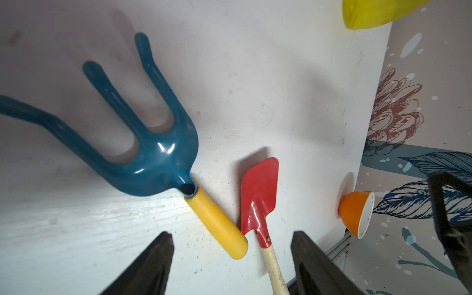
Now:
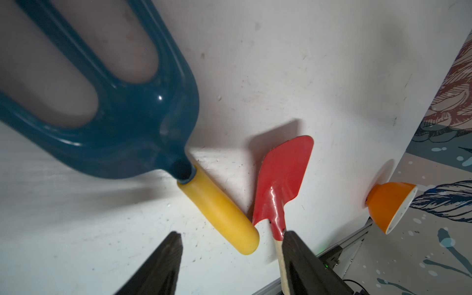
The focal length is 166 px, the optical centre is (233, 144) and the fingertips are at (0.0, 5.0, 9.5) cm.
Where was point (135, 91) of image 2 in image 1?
[160, 138]
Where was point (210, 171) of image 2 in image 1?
[206, 190]
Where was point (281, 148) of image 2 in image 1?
[255, 168]
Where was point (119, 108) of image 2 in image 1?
[150, 149]
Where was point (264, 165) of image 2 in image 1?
[245, 182]
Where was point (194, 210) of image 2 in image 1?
[195, 223]
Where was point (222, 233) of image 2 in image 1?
[218, 239]
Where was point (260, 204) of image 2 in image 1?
[245, 216]
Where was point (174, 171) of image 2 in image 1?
[183, 189]
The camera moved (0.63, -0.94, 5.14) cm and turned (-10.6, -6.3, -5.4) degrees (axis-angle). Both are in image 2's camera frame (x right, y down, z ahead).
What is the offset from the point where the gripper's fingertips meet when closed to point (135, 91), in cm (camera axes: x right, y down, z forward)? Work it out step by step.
In image 1: (160, 138)
Lens distortion: small
Corrected for the turn = (160, 138) rotated by (10.6, 6.3, 5.4) degrees = (182, 102)
Disparity in x = 182 - 135 = 47 px
Pixels from centre = 182 - 233 = -51 px
Depth = (focal length · move right - pixels from centre · move ahead) / disparity = (166 · 0.63 - (-51) · 5.14) / 47 = (104.58 - (-262.14)) / 47 = 366.72 / 47 = 7.8 cm
Right of the camera ≈ -4.6 cm
Down from the camera ≈ -2.3 cm
Offset = (right, down, depth) - fingertips = (-4.6, -2.3, 7.8) - (0.0, 5.0, 9.5) = (-4.6, -7.3, -1.7) cm
Between the fingers? no
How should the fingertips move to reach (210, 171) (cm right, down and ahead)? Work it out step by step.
In image 1: (206, 190)
Lens distortion: small, but non-square pixels can throw off triangulation
Estimated depth ≈ 12.5 cm
Right of the camera = (x - centre x) · depth / focal length = (210 - 233) · 12.5 / 166 = -1.7 cm
Down from the camera = (y - centre y) · depth / focal length = (171 - 144) · 12.5 / 166 = 2.0 cm
Offset = (right, down, depth) - fingertips = (-1.7, 2.0, 12.5) - (0.0, 5.0, 9.5) = (-1.7, -3.0, 3.0) cm
Between the fingers? no
